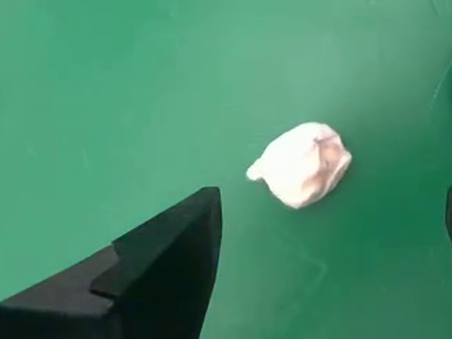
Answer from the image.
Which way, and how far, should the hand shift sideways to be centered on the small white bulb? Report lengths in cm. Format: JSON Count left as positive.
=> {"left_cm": 0.6}
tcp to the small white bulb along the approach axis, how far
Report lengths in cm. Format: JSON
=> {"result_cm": 5.1}
